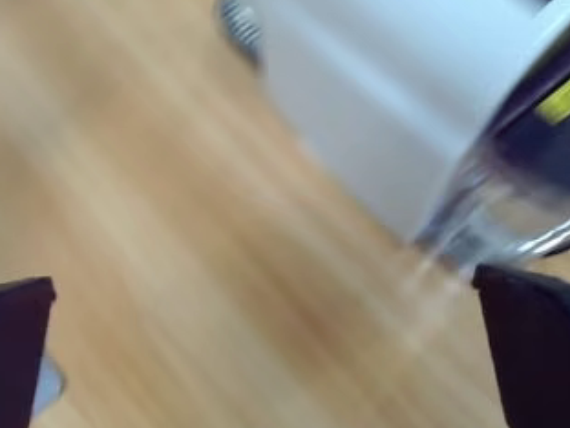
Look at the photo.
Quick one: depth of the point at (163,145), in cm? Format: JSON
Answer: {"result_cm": 46.8}
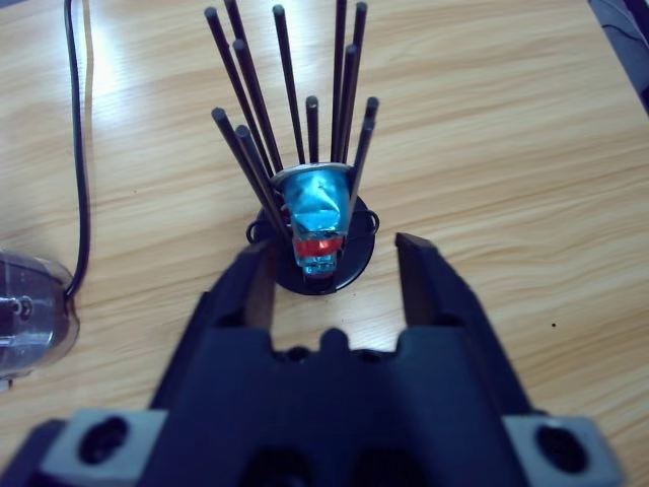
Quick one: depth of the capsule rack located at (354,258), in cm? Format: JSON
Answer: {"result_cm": 27.3}
